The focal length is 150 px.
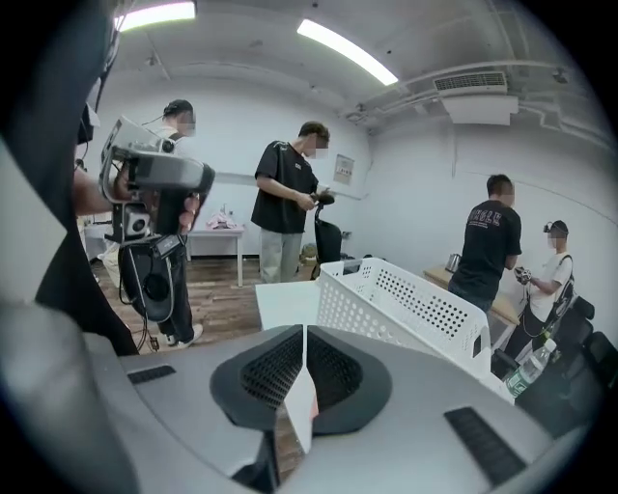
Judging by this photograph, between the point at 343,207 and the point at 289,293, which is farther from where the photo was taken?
the point at 343,207

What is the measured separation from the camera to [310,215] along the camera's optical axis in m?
2.83

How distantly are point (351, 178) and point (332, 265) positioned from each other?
313.7cm

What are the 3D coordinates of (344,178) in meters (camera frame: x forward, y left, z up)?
(2.807, -0.771, 1.529)

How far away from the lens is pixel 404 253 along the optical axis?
93.95 inches

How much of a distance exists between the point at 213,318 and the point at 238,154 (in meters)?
2.25

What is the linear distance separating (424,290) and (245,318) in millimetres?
1480

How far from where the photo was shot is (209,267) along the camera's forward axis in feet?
6.81

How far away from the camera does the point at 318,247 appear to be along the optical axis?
124.8 cm

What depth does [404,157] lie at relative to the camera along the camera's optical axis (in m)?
2.18

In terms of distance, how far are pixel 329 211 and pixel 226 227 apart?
2101mm

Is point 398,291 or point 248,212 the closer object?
point 398,291

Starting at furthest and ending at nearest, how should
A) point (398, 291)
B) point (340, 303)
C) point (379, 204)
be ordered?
point (379, 204) → point (398, 291) → point (340, 303)

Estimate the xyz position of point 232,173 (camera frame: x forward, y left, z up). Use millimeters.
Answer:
(1939, 1148, 1215)

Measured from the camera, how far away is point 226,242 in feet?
7.81

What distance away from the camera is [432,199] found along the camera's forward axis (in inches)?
73.51

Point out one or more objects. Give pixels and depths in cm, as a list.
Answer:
- basket (410, 308): 35.4 cm

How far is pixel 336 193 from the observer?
2.88 metres
